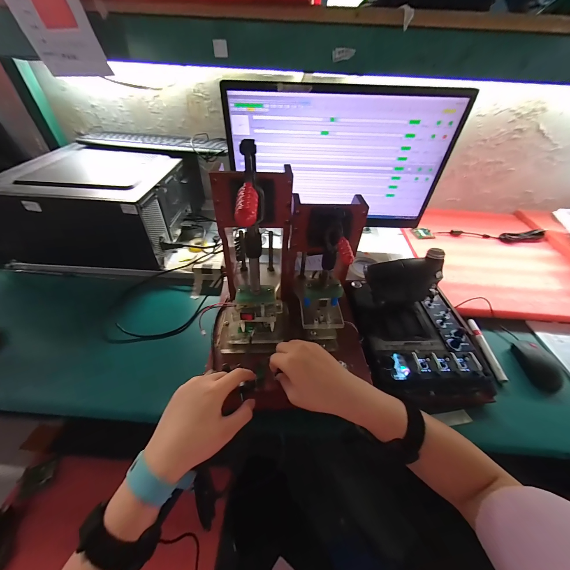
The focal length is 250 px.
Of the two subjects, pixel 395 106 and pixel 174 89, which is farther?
pixel 174 89

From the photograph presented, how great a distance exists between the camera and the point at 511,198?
81.8 centimetres

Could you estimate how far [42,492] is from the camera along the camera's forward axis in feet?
1.611

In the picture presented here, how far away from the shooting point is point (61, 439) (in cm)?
56.2

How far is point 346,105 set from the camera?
499 mm

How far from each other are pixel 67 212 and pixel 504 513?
0.845 meters

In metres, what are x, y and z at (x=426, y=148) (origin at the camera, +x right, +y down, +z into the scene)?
(0.309, -0.298, 0.544)

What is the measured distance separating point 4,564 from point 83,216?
64.4 centimetres

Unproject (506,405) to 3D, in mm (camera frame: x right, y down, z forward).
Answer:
(377, 205, 424)

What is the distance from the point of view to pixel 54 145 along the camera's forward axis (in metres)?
0.732

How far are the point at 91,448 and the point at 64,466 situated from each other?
1.90 inches

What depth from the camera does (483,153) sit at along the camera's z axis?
0.743 meters

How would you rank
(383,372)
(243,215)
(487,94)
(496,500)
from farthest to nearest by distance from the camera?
1. (487,94)
2. (383,372)
3. (496,500)
4. (243,215)

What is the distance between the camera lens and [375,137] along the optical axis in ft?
1.766

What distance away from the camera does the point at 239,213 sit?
226mm

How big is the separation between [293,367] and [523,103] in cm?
92.7

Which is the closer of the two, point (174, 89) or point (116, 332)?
point (116, 332)

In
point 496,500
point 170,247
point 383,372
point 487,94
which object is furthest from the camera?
point 487,94

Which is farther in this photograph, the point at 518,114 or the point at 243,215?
the point at 518,114

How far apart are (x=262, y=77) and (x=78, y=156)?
534mm

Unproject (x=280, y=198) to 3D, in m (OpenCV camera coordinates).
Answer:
(-0.006, -0.117, 0.337)

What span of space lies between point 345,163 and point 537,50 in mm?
322

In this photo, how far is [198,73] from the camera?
0.696m
